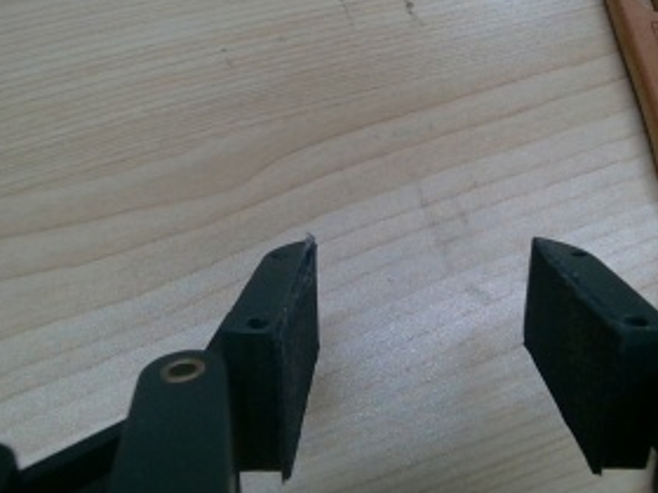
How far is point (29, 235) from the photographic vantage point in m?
0.150

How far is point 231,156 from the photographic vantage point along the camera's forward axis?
0.155 metres

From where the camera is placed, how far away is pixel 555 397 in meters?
0.086

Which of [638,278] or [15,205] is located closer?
[638,278]

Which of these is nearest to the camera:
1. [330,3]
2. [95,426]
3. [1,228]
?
[95,426]

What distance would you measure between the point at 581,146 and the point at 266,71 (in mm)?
101

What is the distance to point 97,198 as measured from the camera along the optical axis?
0.153 metres

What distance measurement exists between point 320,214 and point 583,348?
0.278 ft

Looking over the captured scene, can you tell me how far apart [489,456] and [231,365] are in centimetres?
7.6

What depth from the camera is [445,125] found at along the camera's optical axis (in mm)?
153

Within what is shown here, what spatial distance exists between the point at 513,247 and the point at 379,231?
37mm

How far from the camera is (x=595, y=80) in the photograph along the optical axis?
0.512 feet

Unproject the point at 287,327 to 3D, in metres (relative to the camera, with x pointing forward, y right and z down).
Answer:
(0.077, -0.006, 0.012)

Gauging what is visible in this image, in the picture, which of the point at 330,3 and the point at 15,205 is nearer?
the point at 15,205

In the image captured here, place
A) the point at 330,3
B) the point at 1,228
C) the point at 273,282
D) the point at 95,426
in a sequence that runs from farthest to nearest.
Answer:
the point at 330,3 > the point at 1,228 > the point at 95,426 > the point at 273,282

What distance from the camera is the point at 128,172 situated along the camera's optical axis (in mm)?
155

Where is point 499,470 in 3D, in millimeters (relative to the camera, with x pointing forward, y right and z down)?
(116, 40, 53)

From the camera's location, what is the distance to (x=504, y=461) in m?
0.117

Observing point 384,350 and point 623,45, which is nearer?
point 384,350

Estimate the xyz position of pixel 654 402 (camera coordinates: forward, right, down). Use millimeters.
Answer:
(68, 46, 22)

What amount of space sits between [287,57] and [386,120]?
0.040m

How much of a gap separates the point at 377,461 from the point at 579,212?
0.286ft

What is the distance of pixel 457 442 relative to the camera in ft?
0.391
